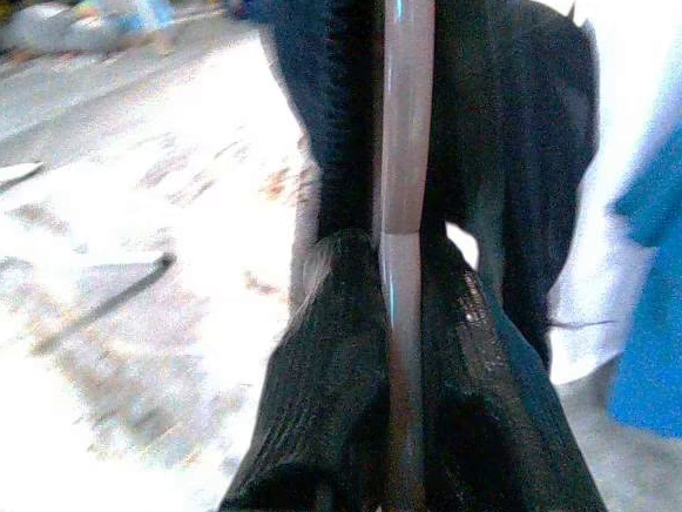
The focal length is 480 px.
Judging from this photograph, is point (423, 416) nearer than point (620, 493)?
Yes

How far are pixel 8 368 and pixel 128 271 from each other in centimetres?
27.5

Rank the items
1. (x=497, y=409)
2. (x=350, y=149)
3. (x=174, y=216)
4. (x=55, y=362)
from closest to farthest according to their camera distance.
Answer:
(x=497, y=409)
(x=350, y=149)
(x=55, y=362)
(x=174, y=216)

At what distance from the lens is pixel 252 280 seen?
1028 mm

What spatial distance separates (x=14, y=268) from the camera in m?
1.07

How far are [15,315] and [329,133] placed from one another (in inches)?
44.04

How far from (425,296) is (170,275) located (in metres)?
1.04

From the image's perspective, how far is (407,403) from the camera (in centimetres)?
6.5

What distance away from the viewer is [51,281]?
1.04m

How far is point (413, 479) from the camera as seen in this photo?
64mm

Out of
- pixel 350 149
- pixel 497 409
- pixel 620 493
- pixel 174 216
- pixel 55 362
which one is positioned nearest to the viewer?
pixel 497 409

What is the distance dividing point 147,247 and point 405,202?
1120 mm

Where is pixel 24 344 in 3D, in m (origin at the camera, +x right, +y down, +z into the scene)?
(-0.615, 0.171, 0.940)

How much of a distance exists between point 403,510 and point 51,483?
0.91m

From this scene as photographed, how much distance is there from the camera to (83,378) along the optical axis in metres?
0.89

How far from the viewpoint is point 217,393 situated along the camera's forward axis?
862mm

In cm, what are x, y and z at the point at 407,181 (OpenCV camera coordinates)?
(1.0, -1.1, 7.1)

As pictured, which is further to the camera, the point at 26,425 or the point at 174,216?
the point at 174,216

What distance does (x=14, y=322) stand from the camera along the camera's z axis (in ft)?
3.19

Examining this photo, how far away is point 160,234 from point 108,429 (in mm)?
459

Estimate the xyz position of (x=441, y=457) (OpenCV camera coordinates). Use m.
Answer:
(0.013, 0.026, 0.061)

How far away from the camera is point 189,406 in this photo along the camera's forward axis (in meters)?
0.85

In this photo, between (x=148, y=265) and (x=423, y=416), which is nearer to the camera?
(x=423, y=416)
